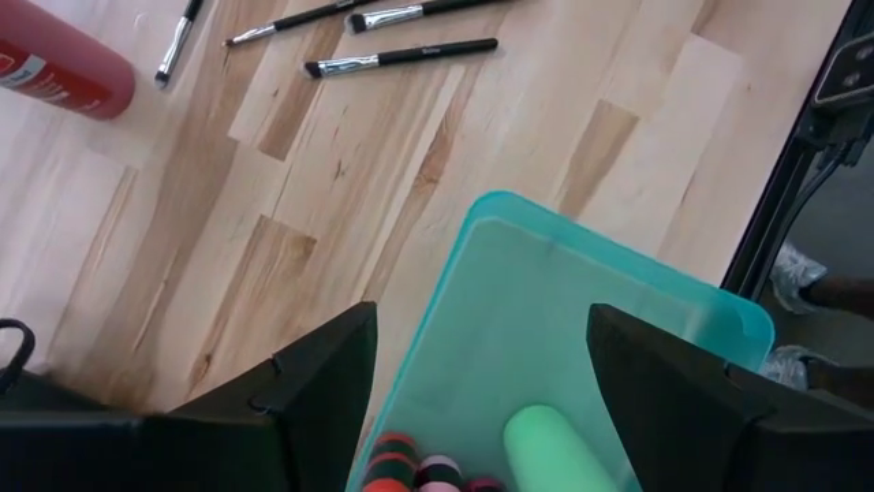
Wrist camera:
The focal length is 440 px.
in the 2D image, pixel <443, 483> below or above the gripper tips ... below
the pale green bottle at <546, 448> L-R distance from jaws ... right 5.1 cm
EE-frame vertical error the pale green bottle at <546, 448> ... down 13.7 cm
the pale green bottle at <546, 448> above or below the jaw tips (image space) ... below
